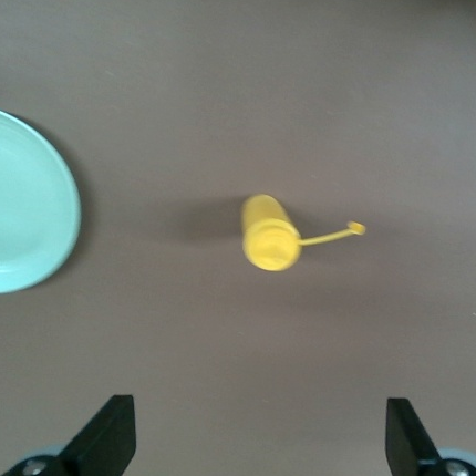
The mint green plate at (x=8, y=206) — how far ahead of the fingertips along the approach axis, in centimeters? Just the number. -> 31
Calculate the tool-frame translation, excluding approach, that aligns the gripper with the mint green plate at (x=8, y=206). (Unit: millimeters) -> 292 left, 74 up
